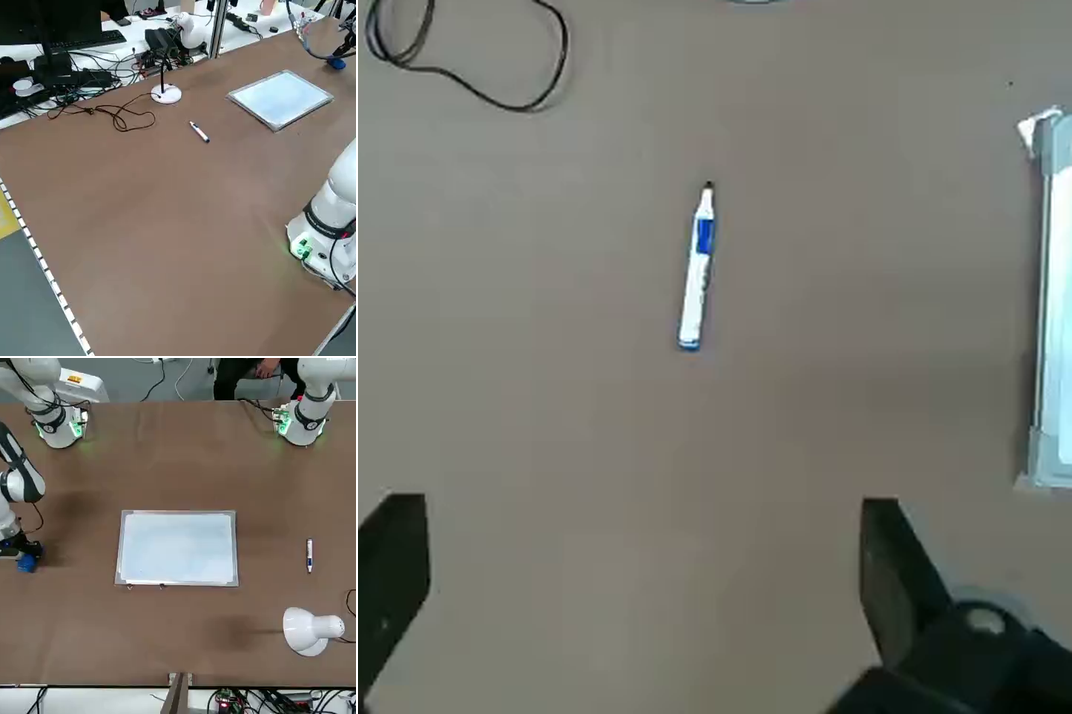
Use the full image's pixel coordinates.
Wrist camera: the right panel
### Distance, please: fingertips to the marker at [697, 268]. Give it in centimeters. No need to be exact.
44 cm

